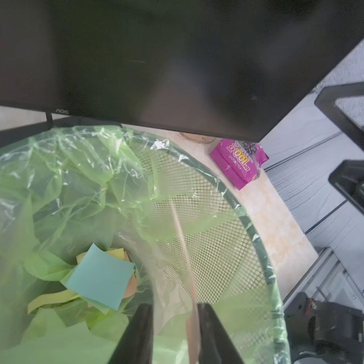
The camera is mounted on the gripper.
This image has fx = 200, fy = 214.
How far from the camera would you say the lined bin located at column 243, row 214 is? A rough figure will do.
19 cm or so.

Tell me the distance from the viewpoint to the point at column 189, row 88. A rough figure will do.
25 cm from the camera.

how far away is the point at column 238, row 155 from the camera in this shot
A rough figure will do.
Somewhere near 54 cm.

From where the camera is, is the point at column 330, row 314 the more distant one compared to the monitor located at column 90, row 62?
Yes

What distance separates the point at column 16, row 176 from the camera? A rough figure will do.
11 cm from the camera.

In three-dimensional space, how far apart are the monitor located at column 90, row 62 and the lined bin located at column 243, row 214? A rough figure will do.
Just about 19 cm.

